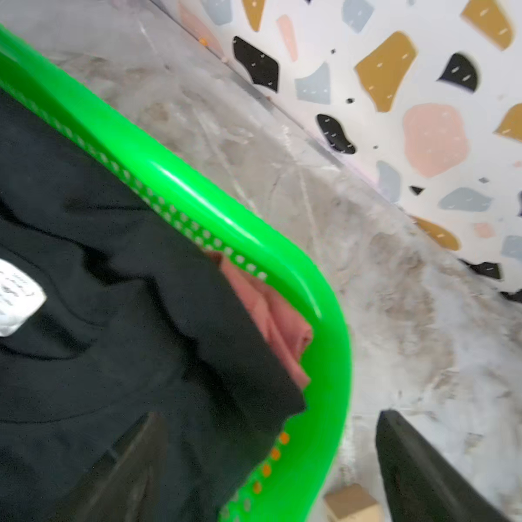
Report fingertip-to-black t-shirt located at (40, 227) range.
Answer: 0.135 metres
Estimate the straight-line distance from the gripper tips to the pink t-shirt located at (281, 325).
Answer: 0.047 metres
